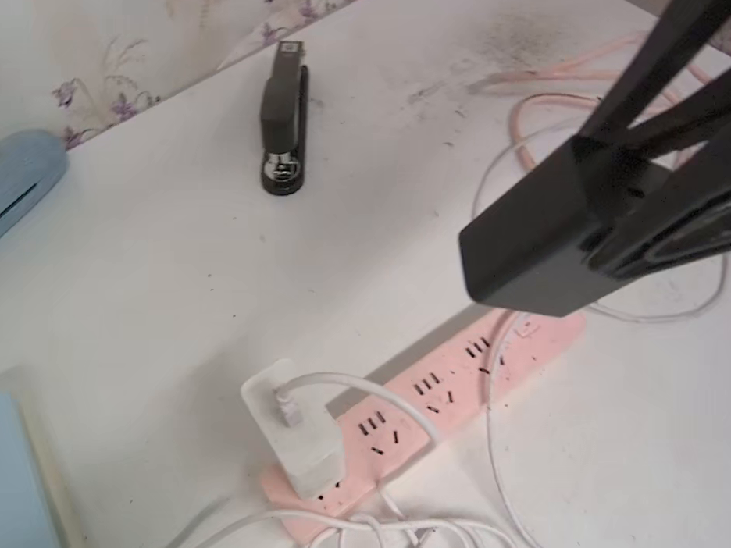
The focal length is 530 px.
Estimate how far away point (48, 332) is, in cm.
38.0
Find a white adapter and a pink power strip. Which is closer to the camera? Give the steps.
White adapter: at (304, 442), depth ~ 25.2 cm
Pink power strip: at (444, 383), depth ~ 32.6 cm
Comparison: 25.2 < 32.6
Answer: white adapter
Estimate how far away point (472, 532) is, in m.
0.307
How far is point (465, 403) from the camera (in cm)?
32.0
